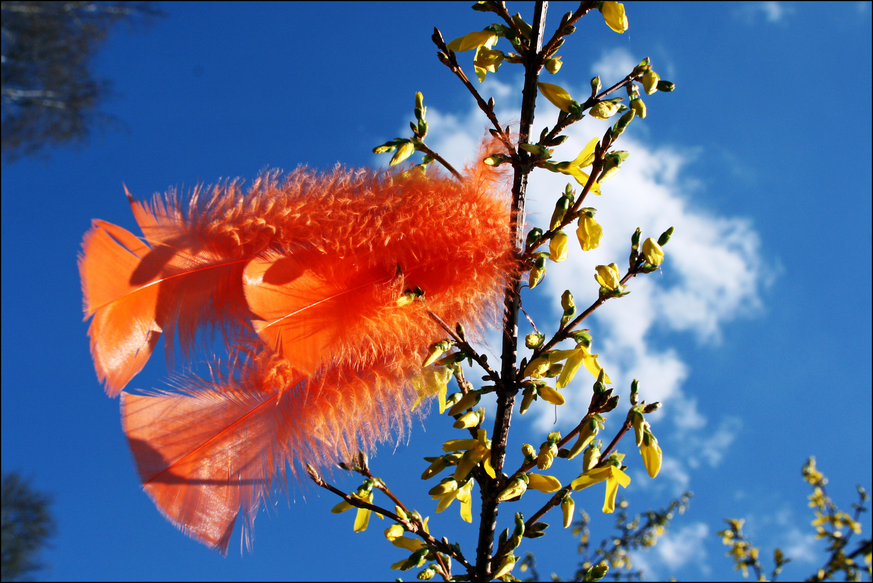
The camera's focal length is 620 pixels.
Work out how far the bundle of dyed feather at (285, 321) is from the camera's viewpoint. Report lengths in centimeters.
About 20.5 cm.
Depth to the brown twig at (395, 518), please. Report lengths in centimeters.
23.8 cm from the camera.
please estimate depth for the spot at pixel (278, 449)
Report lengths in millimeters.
221 mm or so.
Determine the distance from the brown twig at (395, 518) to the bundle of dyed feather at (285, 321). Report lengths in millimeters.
Straight line: 91 mm.
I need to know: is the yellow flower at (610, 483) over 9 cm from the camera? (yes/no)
Yes.
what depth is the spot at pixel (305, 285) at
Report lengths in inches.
Depth: 8.2 in.
